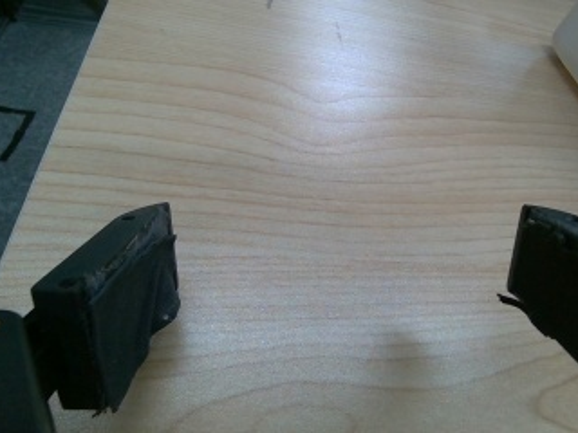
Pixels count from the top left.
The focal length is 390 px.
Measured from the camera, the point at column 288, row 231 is 124 mm away.
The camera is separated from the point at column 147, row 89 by 147 mm.
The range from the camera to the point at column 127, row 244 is 72 mm.
